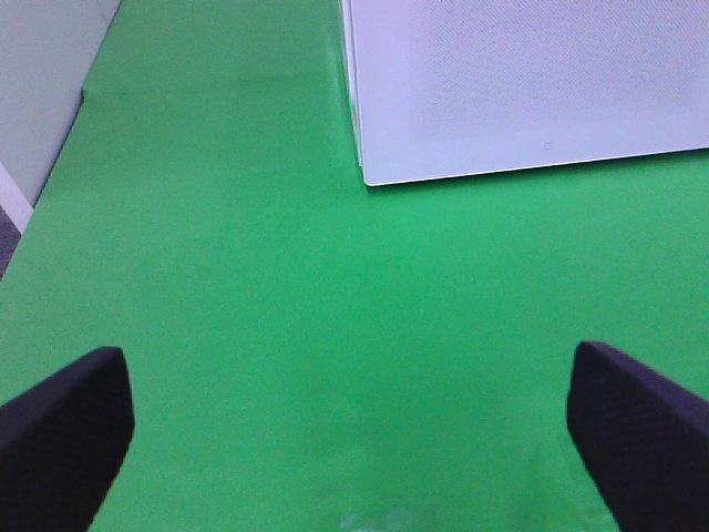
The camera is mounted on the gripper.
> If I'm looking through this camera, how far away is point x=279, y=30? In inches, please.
32 in
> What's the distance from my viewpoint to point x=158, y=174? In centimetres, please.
61 cm
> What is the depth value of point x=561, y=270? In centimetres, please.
47 cm
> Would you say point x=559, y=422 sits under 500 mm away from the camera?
yes
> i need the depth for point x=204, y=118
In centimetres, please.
68 cm
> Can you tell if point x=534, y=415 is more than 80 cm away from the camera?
no
